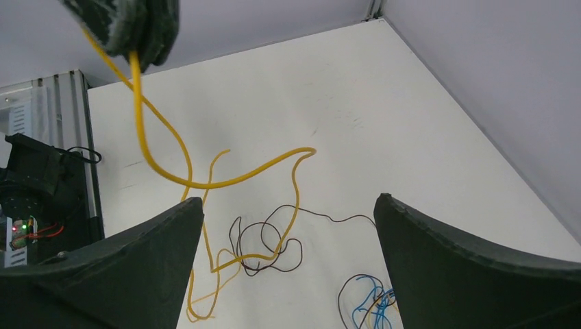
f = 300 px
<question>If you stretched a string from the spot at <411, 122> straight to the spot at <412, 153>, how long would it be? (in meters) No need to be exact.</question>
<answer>0.08m</answer>
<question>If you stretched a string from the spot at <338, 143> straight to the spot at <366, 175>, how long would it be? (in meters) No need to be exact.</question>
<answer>0.08m</answer>
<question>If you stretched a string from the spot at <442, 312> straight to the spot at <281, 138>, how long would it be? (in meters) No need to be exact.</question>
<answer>0.48m</answer>
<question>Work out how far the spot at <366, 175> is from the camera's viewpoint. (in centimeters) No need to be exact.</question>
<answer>52cm</answer>
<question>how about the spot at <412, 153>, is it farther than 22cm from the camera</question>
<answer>yep</answer>
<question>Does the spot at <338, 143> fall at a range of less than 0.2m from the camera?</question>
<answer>nope</answer>
